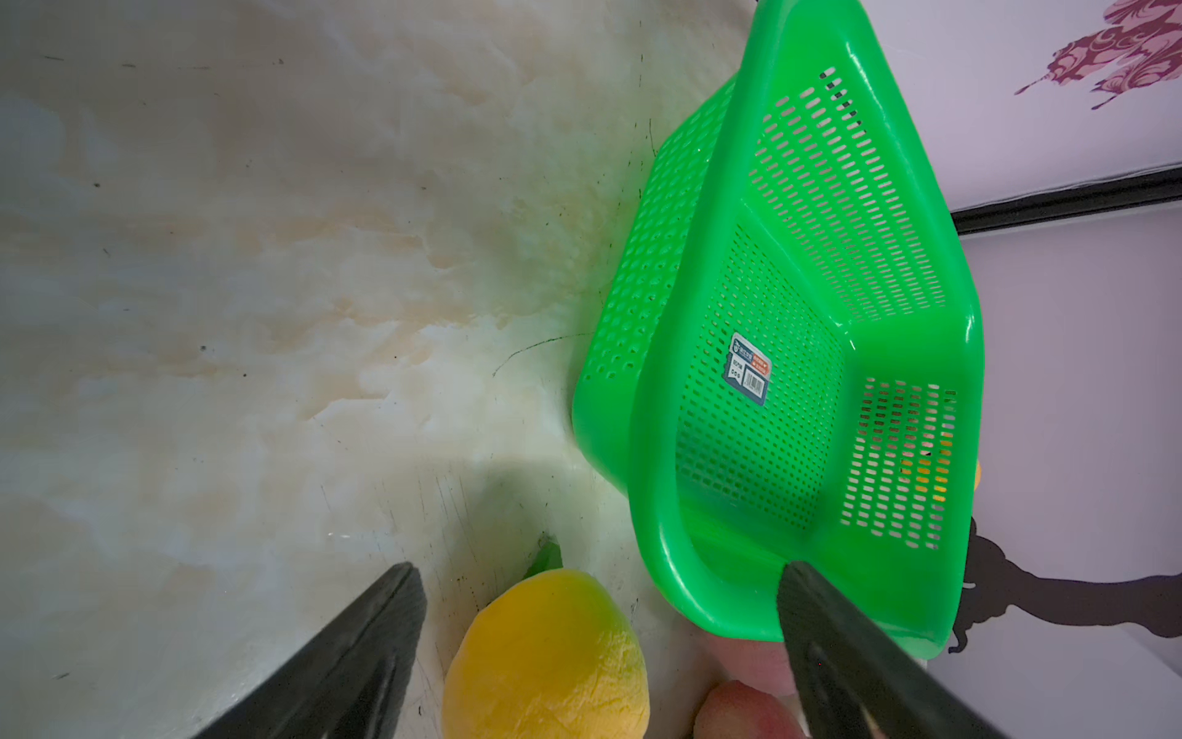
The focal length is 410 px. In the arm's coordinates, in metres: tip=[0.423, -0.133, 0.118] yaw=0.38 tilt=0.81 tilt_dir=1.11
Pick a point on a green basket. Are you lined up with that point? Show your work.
Green basket: pixel (777, 393)
Going straight down, the gripper lands at: (447, 491)
Offset right in the picture ≈ 0.257 m
Offset up in the picture ≈ 0.031 m
Picture right, in the arm's axes = (cos(yaw), sin(yaw)) = (cos(0.38), sin(0.38)) = (0.929, 0.371)
Picture up, in the arm's axes = (-sin(yaw), cos(yaw)) = (-0.371, 0.929)
Move = offset right × picture right + offset up × picture up = 0.257 × (0.929, 0.371) + 0.031 × (-0.371, 0.929) = (0.227, 0.124) m
Goal = tip + move = (0.423, -0.133) + (0.227, 0.124) = (0.650, -0.009) m
Length of the move = √(0.227² + 0.124²) = 0.259 m
Lined up (within 0.02 m)? 0.259 ≥ 0.02, so no
